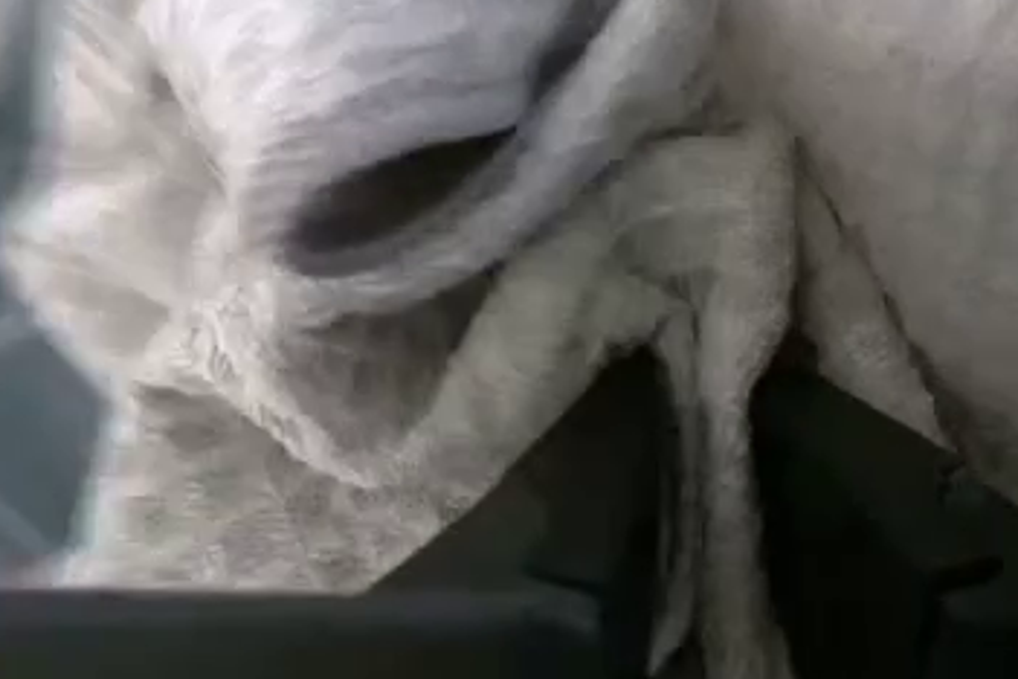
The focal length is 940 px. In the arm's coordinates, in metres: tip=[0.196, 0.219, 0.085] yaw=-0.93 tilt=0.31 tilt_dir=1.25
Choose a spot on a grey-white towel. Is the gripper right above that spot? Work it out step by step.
Grey-white towel: pixel (712, 448)
Going straight down, the gripper lands at: (703, 414)
Gap right in the picture ~ 0.002 m
Gap up in the picture ~ 0.003 m
Picture right, in the arm's axes = (cos(yaw), sin(yaw)) = (cos(-0.93), sin(-0.93)) = (0.598, -0.802)
Picture up, in the arm's axes = (-sin(yaw), cos(yaw)) = (0.802, 0.598)
Move = gap right * picture right + gap up * picture up = 0.002 * (0.598, -0.802) + 0.003 * (0.802, 0.598) = (0.004, 0.000) m
Goal = tip + move = (0.196, 0.219) + (0.004, 0.000) = (0.200, 0.219) m
Distance to move = sqrt(0.004**2 + 0.000**2) = 0.004 m
Lined up (within 0.02 m)? 0.004 < 0.02, so yes
